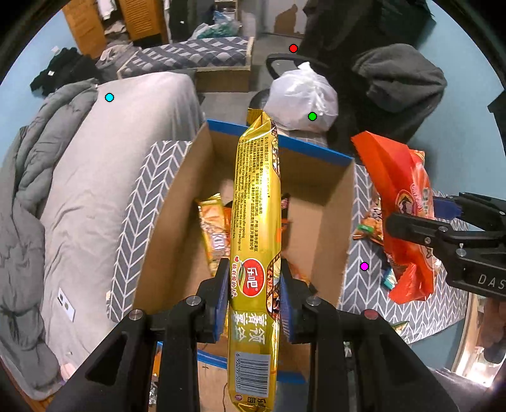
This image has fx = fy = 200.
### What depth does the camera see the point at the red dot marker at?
Its depth is about 172.3 cm.

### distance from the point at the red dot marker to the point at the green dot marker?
211.4 cm or so.

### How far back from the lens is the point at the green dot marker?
Estimated at 55.1 cm.

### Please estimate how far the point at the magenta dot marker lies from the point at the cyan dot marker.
Roughly 144.1 cm in a straight line.

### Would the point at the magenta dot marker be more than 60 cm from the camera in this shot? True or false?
False.

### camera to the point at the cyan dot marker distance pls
Roughly 78.9 cm.

